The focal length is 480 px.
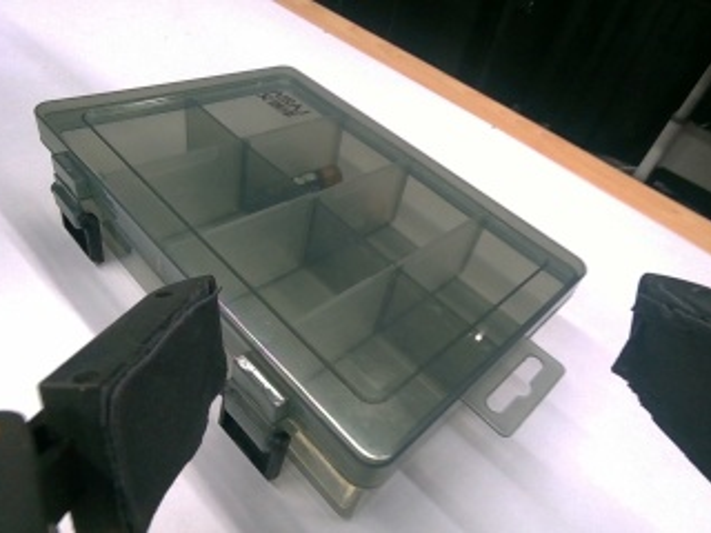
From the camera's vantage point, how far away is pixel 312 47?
1.420ft

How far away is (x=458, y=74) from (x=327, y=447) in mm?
1581

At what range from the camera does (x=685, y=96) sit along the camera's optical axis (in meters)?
1.67

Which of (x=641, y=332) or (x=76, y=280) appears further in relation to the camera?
(x=76, y=280)

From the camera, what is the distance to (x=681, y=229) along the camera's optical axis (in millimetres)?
368

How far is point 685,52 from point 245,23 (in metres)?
1.77

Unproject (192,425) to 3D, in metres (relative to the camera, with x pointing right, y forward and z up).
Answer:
(-0.026, 0.078, -0.025)

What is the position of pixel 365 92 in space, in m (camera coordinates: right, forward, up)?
(0.009, 0.389, 0.141)

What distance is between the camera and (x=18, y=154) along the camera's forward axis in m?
0.25

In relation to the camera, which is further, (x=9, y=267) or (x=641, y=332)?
(x=9, y=267)

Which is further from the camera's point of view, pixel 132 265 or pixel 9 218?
pixel 9 218

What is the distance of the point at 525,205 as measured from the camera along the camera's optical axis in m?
0.31

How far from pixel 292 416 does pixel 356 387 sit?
0.066ft

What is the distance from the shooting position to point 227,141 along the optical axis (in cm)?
23.0

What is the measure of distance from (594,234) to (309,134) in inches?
7.51

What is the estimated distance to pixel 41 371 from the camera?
171 millimetres

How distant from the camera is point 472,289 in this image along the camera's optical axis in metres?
0.19

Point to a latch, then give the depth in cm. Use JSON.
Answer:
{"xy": [252, 418], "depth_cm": 14.2}
